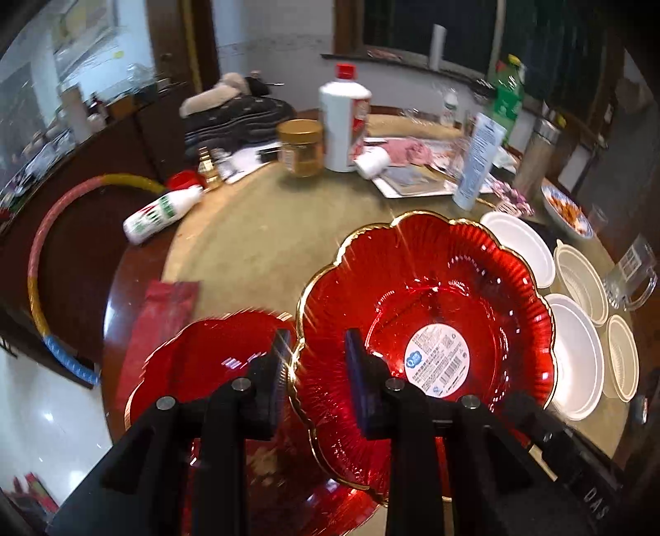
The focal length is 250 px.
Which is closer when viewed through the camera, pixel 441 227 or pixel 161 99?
pixel 441 227

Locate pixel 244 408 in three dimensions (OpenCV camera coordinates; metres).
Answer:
(-0.023, 0.043, 0.068)

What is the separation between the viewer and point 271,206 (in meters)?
0.40

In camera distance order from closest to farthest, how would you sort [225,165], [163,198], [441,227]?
[441,227] < [163,198] < [225,165]

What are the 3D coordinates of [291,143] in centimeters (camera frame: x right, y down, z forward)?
(-4.1, -19.2, 35.3)

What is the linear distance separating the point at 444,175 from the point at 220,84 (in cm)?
49.1

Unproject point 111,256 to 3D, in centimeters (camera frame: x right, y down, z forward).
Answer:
(-86.8, -5.2, 80.6)

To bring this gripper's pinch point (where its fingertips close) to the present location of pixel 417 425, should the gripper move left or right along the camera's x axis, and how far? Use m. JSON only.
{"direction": "right", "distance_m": 0.027}

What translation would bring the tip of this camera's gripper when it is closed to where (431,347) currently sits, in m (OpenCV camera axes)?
(0.068, 0.012, 0.006)

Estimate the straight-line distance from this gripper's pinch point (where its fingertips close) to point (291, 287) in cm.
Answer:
18.4

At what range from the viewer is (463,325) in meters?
0.14

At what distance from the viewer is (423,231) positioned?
146 millimetres

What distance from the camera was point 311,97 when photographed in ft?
4.50

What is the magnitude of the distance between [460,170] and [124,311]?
0.61 m

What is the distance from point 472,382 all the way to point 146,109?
1380mm

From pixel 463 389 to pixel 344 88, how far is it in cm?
39.1

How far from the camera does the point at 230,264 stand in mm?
331

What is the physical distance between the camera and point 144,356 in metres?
0.24

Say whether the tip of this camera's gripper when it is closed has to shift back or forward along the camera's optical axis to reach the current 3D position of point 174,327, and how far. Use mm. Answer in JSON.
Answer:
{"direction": "forward", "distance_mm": 132}

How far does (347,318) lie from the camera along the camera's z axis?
131 millimetres

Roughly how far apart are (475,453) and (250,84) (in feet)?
2.03

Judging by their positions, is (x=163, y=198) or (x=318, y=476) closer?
(x=318, y=476)

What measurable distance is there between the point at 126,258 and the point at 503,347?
50.8cm

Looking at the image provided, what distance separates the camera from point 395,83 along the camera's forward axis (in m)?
1.15

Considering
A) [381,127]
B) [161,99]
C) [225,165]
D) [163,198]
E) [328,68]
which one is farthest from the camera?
[328,68]

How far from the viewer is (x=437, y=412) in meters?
0.07

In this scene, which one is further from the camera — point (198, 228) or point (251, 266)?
point (198, 228)
